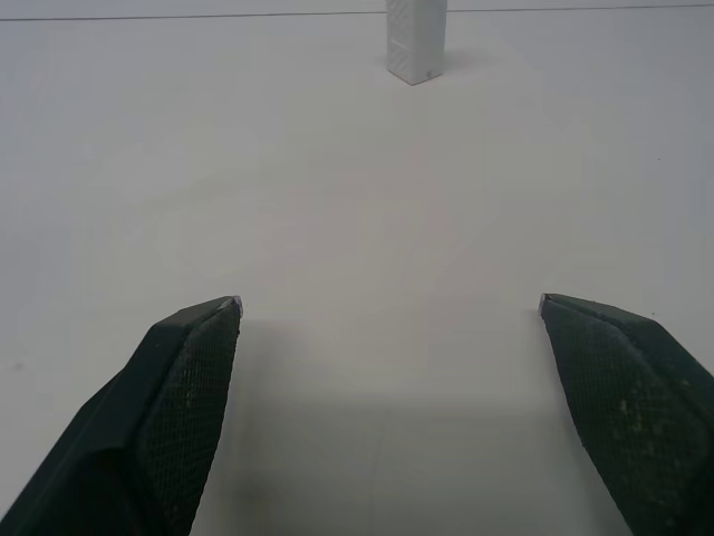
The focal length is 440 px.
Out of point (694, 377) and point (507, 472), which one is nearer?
point (694, 377)

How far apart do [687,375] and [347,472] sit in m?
0.064

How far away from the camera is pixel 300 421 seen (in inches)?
3.87

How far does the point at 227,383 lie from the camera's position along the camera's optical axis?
88 millimetres

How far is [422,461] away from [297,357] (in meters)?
0.038

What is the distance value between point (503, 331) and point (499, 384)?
14 millimetres

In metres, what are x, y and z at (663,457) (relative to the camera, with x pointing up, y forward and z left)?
(-0.027, 0.062, -0.043)

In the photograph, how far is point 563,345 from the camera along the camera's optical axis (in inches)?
3.54

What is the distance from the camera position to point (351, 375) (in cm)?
10.5

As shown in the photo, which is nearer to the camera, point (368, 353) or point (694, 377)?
point (694, 377)

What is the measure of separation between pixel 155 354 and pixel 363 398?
0.164ft

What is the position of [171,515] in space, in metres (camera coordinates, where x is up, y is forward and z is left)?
(-0.036, 0.064, 0.028)

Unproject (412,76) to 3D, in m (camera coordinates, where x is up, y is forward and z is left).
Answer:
(0.087, 0.198, -0.024)

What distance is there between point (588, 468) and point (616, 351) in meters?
0.034

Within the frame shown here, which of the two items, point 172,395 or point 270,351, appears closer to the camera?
point 172,395

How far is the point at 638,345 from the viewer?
0.224 ft

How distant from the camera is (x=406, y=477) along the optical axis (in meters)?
0.091

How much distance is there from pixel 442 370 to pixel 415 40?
5.80 inches

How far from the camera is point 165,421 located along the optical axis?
0.062m

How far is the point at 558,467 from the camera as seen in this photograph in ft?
0.297

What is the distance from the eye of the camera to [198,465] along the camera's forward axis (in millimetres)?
73
